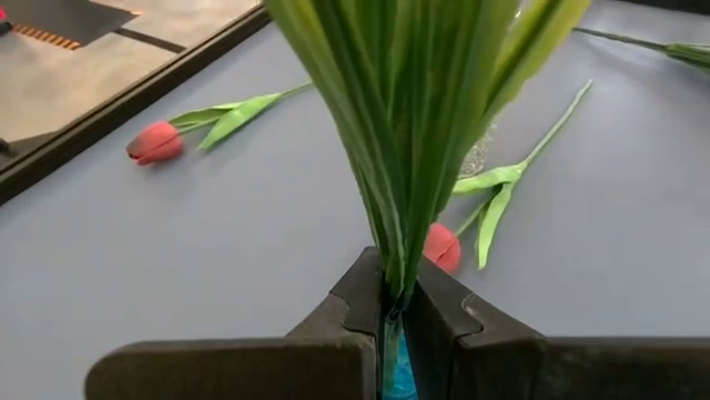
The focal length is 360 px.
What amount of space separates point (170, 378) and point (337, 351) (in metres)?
0.018

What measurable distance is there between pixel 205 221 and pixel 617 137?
387mm

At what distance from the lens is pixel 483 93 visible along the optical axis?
0.228 feet

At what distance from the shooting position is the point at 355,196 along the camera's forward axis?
1.011 ft

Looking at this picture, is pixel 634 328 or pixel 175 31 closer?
pixel 634 328

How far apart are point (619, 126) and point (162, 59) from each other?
248.0cm

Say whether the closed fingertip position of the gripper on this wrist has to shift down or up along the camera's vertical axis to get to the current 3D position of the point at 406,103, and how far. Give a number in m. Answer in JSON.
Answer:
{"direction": "up", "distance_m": 0.038}

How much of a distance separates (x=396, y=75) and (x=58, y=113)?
246.0 centimetres

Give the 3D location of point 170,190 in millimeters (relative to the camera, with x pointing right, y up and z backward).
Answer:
(-165, 11, -314)

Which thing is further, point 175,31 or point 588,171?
point 175,31

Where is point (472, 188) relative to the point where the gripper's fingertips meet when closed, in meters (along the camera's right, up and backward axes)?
(0.076, 0.031, -0.165)

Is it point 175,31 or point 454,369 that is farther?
point 175,31

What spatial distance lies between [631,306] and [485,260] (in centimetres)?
10.2

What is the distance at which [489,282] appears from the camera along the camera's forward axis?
0.256m

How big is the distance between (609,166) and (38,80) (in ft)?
9.276

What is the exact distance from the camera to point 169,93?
402mm

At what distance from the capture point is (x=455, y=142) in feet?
0.235

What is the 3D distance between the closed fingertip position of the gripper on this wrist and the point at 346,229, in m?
0.178

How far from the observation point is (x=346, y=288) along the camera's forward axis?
3.07 inches

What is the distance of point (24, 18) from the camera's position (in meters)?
2.564

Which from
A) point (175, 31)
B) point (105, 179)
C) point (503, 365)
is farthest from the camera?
point (175, 31)

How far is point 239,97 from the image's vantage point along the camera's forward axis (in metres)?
0.397

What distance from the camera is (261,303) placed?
24.9 centimetres

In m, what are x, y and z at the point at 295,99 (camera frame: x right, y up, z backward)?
(-0.069, 0.114, -0.393)

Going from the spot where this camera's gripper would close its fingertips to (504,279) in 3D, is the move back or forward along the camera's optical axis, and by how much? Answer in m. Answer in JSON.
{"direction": "forward", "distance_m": 0.148}

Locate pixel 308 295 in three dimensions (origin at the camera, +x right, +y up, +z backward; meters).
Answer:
(-0.035, -0.064, -0.253)

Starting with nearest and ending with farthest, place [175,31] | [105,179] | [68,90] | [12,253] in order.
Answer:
[12,253], [105,179], [68,90], [175,31]
